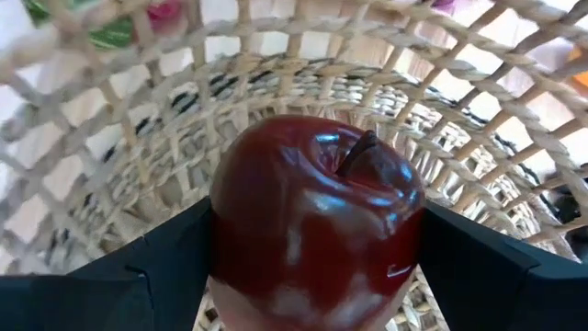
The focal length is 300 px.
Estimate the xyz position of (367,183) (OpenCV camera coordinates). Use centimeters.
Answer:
(2.2, 0.5, 8.8)

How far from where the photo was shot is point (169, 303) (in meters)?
0.068

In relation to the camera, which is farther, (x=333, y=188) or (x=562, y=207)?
(x=562, y=207)

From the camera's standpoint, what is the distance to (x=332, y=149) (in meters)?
0.093

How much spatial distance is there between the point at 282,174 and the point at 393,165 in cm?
3.4

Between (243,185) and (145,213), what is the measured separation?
0.129m

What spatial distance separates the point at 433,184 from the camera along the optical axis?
211 millimetres

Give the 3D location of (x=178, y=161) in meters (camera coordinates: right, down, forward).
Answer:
(-0.072, -0.003, 0.189)

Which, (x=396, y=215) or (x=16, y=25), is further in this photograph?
(x=16, y=25)

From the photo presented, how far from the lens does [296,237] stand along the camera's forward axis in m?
0.076

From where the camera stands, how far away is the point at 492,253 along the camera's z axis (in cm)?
6.6

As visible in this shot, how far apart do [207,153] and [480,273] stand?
16.1cm

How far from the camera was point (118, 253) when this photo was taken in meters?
0.067

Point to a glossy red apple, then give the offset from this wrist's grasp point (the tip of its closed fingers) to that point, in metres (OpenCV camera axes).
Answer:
(317,221), offset (-0.004, -0.004, -0.033)

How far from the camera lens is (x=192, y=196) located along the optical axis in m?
0.190

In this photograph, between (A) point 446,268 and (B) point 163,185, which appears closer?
(A) point 446,268

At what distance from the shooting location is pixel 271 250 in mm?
79
